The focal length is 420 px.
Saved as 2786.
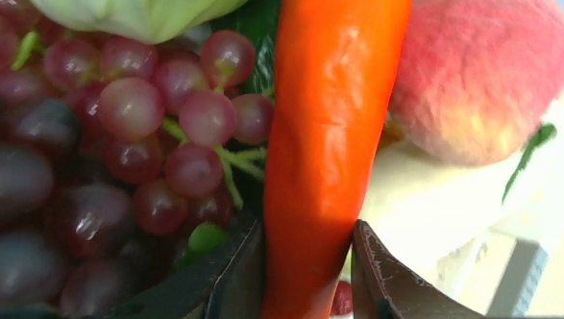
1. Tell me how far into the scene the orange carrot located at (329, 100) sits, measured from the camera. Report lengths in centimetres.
11.2 cm
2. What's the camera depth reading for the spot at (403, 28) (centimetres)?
11.3 cm
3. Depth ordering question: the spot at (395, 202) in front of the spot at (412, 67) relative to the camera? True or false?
False
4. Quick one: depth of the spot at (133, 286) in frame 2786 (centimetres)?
12.3 cm
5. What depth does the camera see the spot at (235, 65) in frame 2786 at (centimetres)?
14.3 cm
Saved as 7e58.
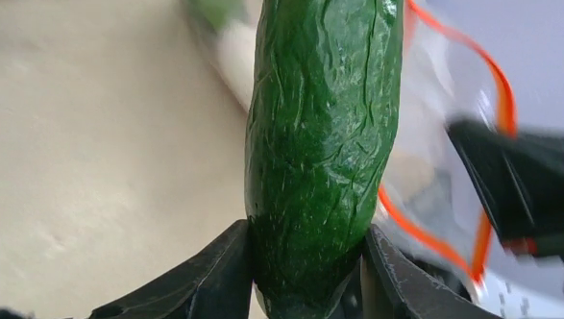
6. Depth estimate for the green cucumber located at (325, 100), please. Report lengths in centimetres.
10.5 cm
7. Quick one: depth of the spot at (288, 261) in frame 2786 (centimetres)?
13.0 cm
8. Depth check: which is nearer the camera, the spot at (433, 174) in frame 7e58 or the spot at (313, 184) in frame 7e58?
The spot at (313, 184) in frame 7e58
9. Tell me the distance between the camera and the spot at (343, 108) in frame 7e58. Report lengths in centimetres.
10.7 cm
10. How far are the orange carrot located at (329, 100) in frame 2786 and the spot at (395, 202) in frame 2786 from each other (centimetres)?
7.4 cm
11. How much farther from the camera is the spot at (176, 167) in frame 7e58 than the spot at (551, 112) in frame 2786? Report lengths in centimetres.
16.6 cm
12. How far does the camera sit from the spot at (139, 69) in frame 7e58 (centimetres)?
33.8 cm
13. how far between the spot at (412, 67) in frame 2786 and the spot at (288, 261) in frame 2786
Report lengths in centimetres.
7.6 cm
